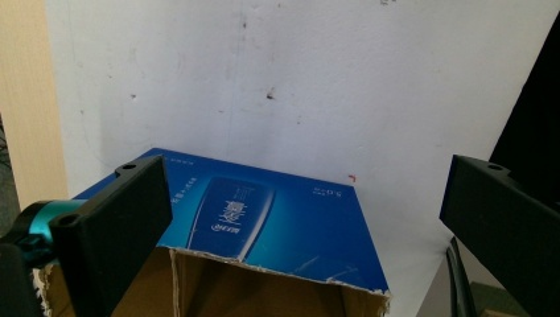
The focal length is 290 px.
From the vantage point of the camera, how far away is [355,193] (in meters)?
0.35

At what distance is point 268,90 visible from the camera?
314mm

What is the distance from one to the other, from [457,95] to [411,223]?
0.536 ft

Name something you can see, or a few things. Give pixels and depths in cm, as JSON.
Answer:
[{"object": "open box", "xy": [264, 218], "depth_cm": 24.8}]

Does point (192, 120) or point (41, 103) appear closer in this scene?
point (192, 120)

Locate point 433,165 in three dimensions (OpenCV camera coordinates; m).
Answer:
(0.180, 0.008, 0.334)

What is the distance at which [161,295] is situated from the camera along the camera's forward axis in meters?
0.27

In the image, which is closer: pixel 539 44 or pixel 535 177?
pixel 539 44

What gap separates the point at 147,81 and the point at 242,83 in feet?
0.35

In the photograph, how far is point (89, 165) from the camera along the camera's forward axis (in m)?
0.36

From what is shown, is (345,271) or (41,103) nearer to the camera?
(345,271)

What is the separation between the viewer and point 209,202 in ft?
0.84

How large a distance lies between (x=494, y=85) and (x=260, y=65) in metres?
0.25

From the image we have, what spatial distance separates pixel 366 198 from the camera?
354 millimetres

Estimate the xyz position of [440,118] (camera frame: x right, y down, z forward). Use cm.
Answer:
(17.6, -4.4, 31.3)

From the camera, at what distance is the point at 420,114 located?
0.31 m

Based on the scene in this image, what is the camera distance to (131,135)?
343 mm

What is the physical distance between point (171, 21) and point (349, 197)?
0.27m
